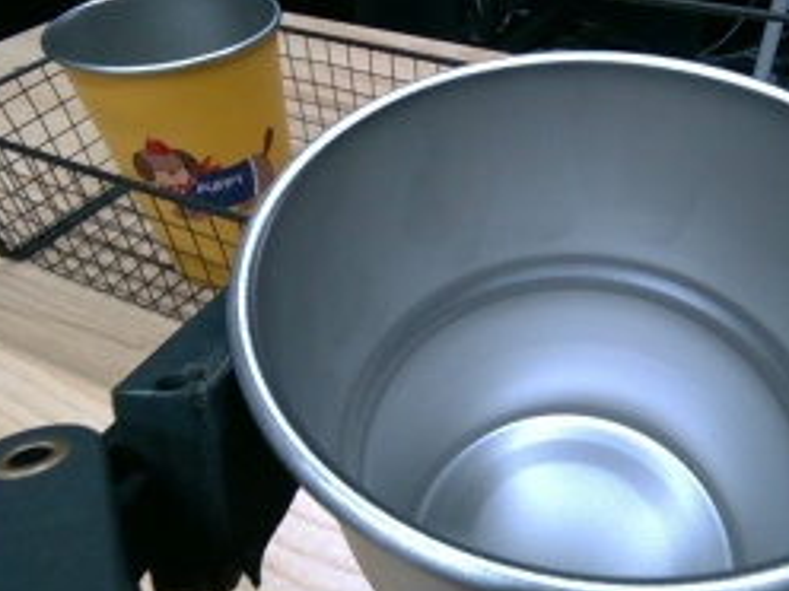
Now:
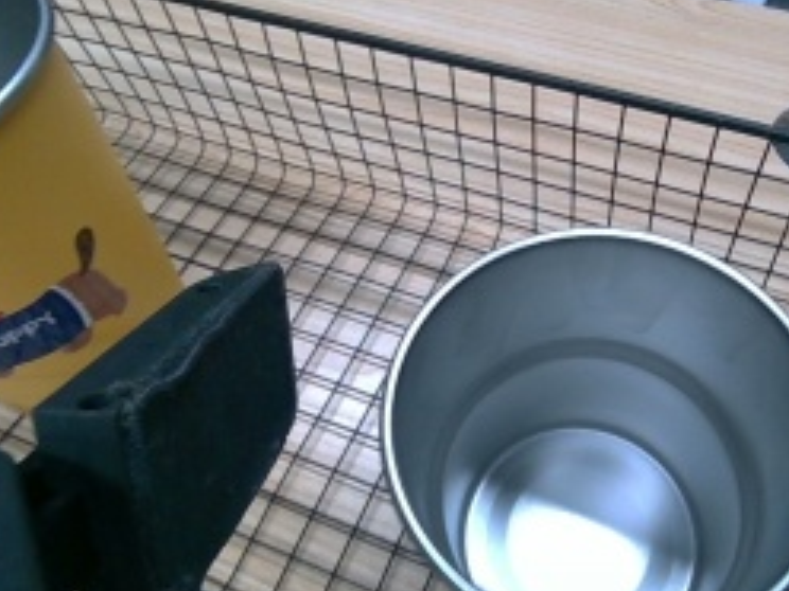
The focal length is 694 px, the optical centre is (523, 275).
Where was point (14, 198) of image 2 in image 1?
[248, 92]
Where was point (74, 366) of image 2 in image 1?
[240, 222]
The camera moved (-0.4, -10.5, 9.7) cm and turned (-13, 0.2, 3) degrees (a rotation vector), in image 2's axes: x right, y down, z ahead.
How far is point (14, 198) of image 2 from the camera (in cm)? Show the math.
Same point in image 1: (248, 92)
Lens distortion: small
Corrected for the turn = (248, 92) rotated by (13, -0.2, -3) degrees = (206, -74)
Disparity in y = -74 − 198 = -272 px
Pixels from centre = -74 − 275 = -349 px
Depth = (focal length × move down − pixels from centre × move ahead) ÷ disparity = (694 × (-10.5) − (-349) × 9.7) ÷ (-272) = (-7287 − (-3385.3)) ÷ (-272) = -3901.7 ÷ (-272) = 14.3 cm
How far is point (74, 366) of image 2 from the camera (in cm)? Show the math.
Same point in image 1: (240, 222)
Lens distortion: small
Corrected for the turn = (240, 222) rotated by (13, -0.2, -3) degrees = (218, 74)
Disparity in y = 74 − 366 = -292 px
Pixels from centre = 74 − 275 = -201 px
Depth = (focal length × move down − pixels from centre × move ahead) ÷ disparity = (694 × (-10.5) − (-201) × 9.7) ÷ (-292) = (-7287 − (-1949.7)) ÷ (-292) = -5337.3 ÷ (-292) = 18.3 cm
